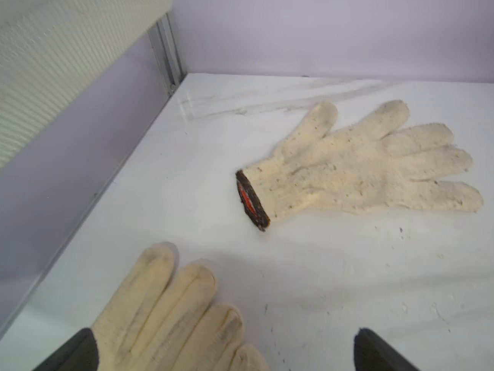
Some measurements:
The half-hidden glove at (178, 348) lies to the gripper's left.
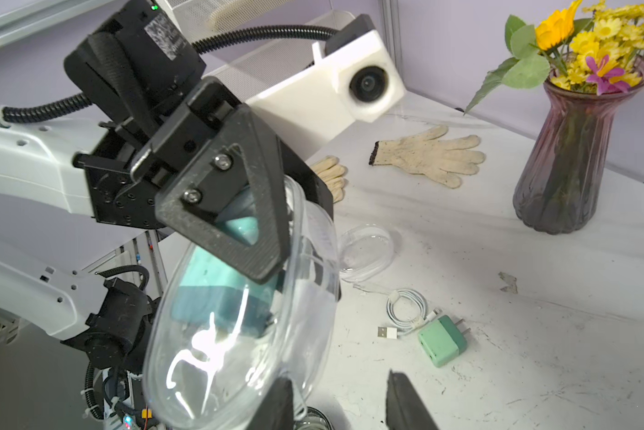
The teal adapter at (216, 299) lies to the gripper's left.
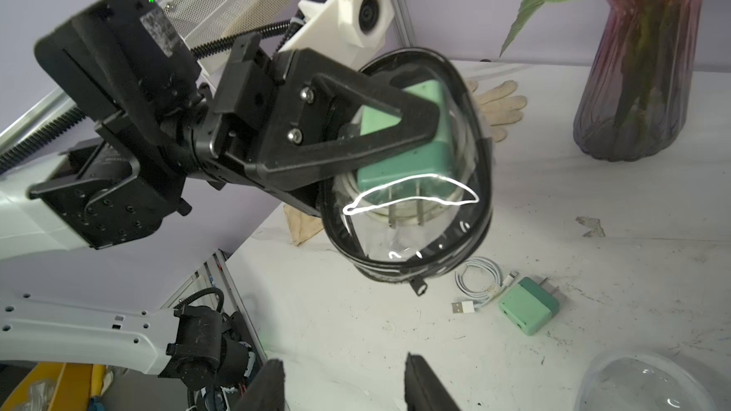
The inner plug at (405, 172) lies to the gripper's right.
